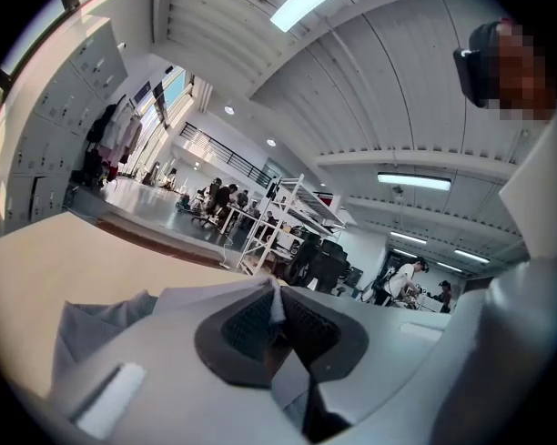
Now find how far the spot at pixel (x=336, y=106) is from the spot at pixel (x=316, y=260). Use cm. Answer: 218.1 centimeters or so.
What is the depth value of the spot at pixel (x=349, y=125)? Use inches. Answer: It's 68.0 inches away.
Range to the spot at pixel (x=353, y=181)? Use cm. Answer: Approximately 315.7 centimeters.
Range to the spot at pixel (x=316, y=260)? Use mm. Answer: Depth: 1757 millimeters.
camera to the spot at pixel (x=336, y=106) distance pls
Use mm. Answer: About 1528 millimeters.
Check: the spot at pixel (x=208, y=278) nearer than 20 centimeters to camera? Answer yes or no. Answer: no
